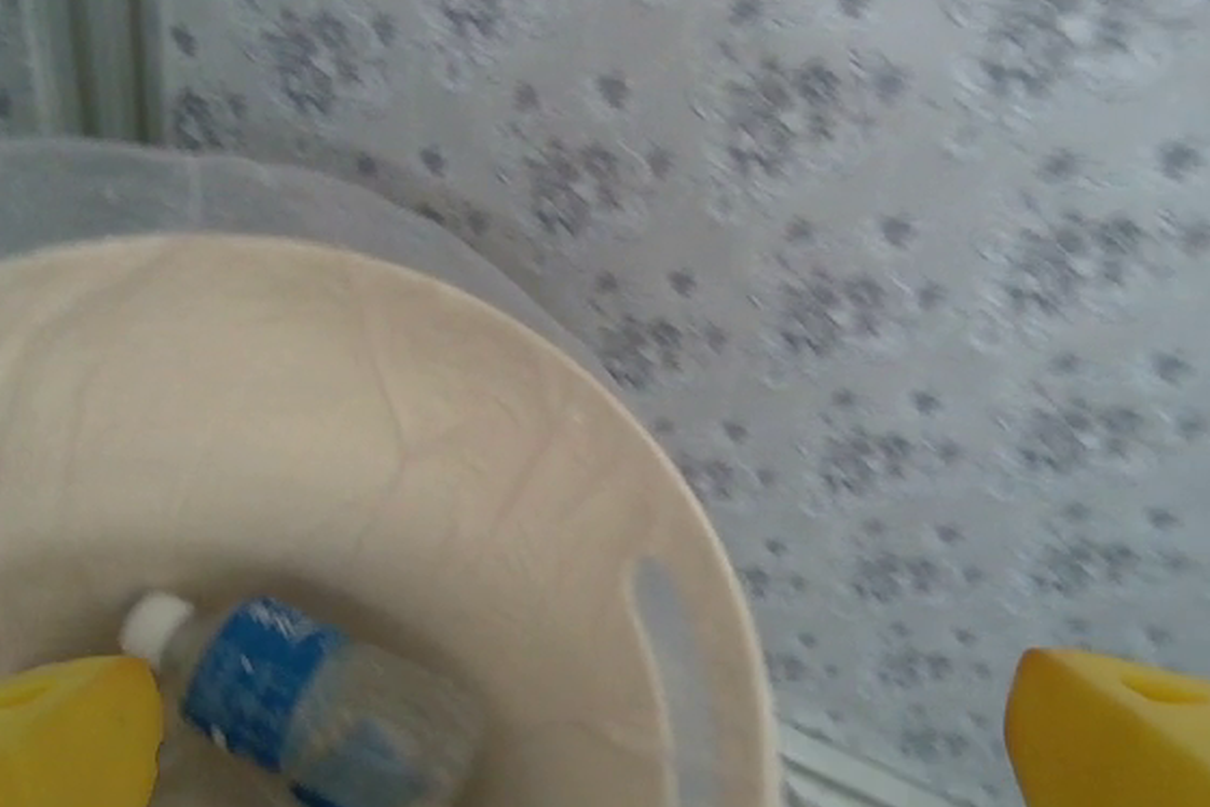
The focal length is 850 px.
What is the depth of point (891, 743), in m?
0.55
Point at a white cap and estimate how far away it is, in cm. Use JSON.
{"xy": [156, 618], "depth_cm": 36.7}
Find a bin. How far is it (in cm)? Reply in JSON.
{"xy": [208, 415], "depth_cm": 30.7}
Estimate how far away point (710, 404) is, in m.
0.40
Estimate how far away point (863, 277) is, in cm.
33.0
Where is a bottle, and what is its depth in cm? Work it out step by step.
Pixel: (367, 736)
Endpoints: (170, 594), (449, 797)
Size in pixels = sqrt((449 - 170)^2 + (797 - 594)^2) = 345 px
Physical size: about 15.1 cm
Distance = focal length * physical size / size in pixels = 850 * 15.1 / 345 = 37.2 cm
